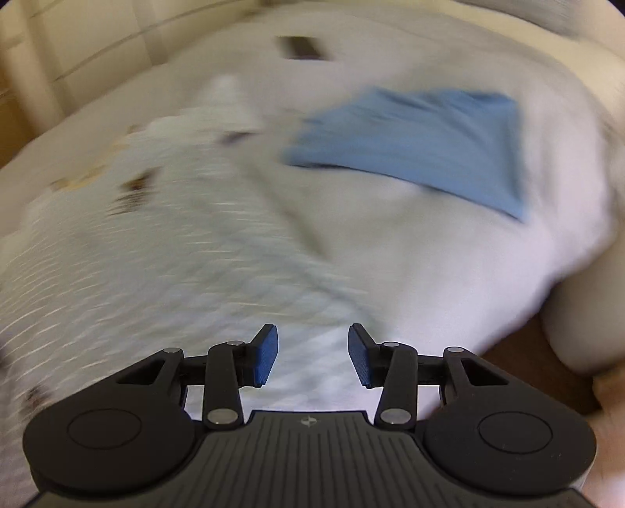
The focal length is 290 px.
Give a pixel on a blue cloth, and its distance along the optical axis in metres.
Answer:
(422, 144), 0.305 metres

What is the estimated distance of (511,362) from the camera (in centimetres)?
64.1

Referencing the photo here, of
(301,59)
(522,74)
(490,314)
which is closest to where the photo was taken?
(490,314)

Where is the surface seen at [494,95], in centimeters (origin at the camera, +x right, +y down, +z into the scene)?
(29.6, -27.4, 33.3)

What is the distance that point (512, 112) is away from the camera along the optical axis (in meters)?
0.309

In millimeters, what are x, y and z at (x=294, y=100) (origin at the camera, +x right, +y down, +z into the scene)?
(-23, -286, 442)

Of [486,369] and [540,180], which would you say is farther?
[540,180]

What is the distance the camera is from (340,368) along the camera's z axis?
0.208 metres

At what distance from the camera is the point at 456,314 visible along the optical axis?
0.748 feet

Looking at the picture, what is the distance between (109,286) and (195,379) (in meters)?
0.241

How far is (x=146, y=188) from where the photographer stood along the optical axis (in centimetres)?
35.6

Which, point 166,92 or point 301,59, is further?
point 166,92

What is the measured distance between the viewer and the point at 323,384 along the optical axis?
20.4cm

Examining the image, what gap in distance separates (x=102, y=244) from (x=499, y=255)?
0.449m

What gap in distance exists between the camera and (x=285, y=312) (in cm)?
22.4

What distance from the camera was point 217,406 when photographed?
6.0 centimetres

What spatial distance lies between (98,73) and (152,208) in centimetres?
212.0

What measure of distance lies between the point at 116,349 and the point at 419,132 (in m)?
0.408
